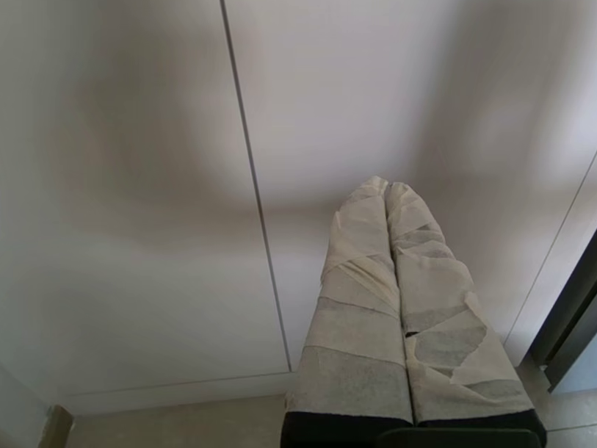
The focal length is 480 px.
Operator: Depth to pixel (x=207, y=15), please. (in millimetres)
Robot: Around 436 mm.
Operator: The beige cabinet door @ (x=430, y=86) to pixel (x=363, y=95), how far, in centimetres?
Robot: Roughly 7.4 cm in a straight line.
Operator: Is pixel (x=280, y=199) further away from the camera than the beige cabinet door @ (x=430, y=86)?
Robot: yes
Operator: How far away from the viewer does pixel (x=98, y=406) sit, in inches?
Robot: That's 39.9 in.
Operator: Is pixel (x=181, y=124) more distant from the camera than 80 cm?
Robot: no
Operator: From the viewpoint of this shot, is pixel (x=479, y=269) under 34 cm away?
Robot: no
